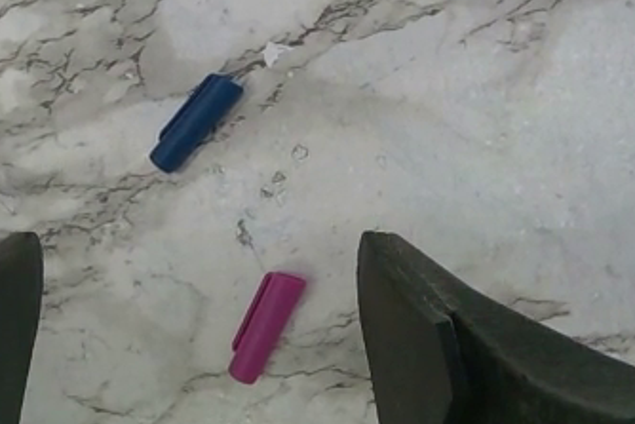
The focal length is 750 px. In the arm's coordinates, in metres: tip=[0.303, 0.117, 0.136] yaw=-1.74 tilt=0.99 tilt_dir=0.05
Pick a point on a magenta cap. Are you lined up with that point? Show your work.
Magenta cap: pixel (278, 295)
Spot straight below the gripper: (318, 231)
Offset right in the picture ≈ -0.012 m
Offset up in the picture ≈ -0.022 m
Picture right, in the arm's axes = (cos(yaw), sin(yaw)) = (cos(-1.74), sin(-1.74)) = (-0.168, -0.986)
Picture up, in the arm's axes = (-sin(yaw), cos(yaw)) = (0.986, -0.168)
Move = offset right * picture right + offset up * picture up = -0.012 * (-0.168, -0.986) + (-0.022) * (0.986, -0.168) = (-0.020, 0.016) m
Goal = tip + move = (0.303, 0.117) + (-0.020, 0.016) = (0.283, 0.133) m
Length of the move = sqrt((-0.020)^2 + 0.016^2) = 0.026 m
Lined up (within 0.02 m)? 0.026 >= 0.02, so no
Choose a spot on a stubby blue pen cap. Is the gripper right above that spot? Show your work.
Stubby blue pen cap: pixel (219, 94)
Spot straight below the gripper: (318, 231)
Offset right in the picture ≈ -0.032 m
Offset up in the picture ≈ 0.048 m
Picture right, in the arm's axes = (cos(yaw), sin(yaw)) = (cos(-1.74), sin(-1.74)) = (-0.168, -0.986)
Picture up, in the arm's axes = (-sin(yaw), cos(yaw)) = (0.986, -0.168)
Move = offset right * picture right + offset up * picture up = -0.032 * (-0.168, -0.986) + 0.048 * (0.986, -0.168) = (0.053, 0.023) m
Goal = tip + move = (0.303, 0.117) + (0.053, 0.023) = (0.356, 0.140) m
Length of the move = sqrt(0.053^2 + 0.023^2) = 0.058 m
Lined up (within 0.02 m)? 0.058 >= 0.02, so no
